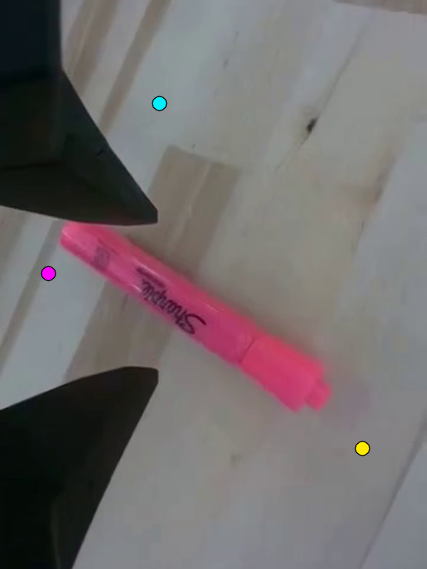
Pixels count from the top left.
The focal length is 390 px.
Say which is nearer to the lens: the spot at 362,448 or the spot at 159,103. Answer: spot at 362,448
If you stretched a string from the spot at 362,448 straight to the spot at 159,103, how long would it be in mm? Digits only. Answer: 156
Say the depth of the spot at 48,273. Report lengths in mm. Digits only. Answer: 182
